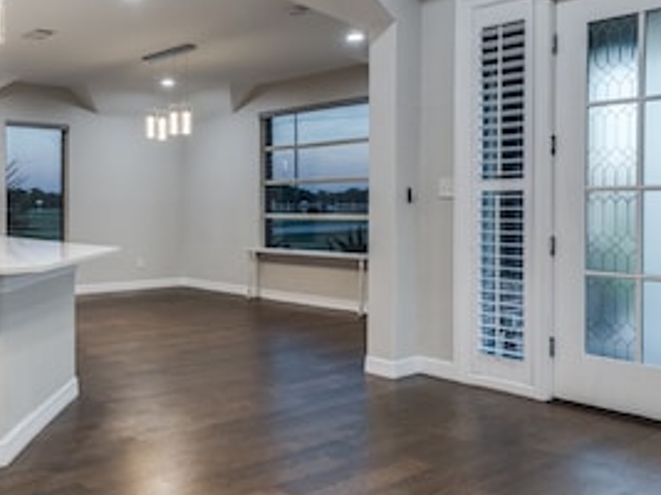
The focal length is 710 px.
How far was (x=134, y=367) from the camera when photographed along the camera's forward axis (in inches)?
187

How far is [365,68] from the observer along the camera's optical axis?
7616 millimetres

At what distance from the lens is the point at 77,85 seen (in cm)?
786

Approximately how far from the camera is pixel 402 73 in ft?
15.8

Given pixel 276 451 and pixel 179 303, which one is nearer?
pixel 276 451

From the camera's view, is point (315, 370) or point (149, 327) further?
point (149, 327)

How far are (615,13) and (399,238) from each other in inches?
67.2

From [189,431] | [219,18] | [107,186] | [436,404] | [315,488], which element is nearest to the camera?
[315,488]

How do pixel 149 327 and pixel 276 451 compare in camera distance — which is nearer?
pixel 276 451

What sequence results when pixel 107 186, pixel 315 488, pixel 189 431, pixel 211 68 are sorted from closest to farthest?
1. pixel 315 488
2. pixel 189 431
3. pixel 211 68
4. pixel 107 186

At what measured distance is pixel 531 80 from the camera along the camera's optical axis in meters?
4.47

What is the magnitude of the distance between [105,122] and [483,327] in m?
5.90

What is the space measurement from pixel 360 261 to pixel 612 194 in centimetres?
359

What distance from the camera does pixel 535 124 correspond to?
4.46m

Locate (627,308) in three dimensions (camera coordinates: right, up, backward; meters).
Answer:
(1.47, -0.31, -4.26)

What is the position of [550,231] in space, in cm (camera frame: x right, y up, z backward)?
(117, 10, -445)

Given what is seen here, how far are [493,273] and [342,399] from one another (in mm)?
1222

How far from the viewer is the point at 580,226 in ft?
14.3

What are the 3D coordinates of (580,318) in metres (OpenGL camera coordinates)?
(1.30, -0.38, -4.42)

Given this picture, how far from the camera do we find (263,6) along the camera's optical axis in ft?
16.9

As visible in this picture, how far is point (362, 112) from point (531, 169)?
3785 mm

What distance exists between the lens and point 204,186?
31.1 feet

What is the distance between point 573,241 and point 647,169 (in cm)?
52
